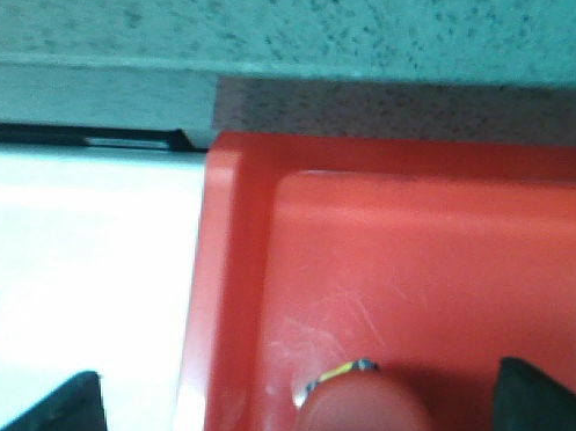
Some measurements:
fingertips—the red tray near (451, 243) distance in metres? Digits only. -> 0.140
